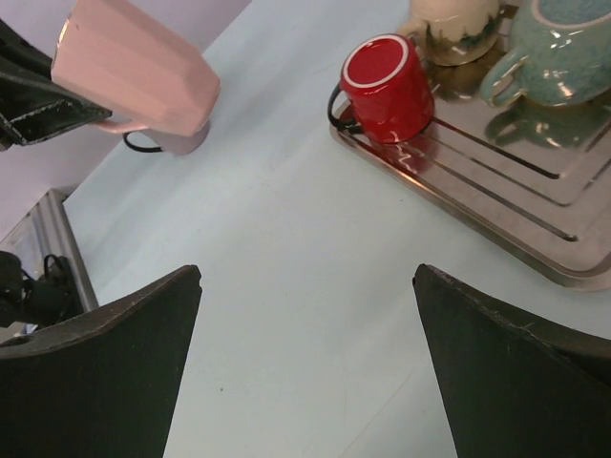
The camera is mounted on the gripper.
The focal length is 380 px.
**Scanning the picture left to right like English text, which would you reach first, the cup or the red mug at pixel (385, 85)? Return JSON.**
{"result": "the cup"}

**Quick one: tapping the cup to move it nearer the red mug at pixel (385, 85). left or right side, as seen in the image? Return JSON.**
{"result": "left"}

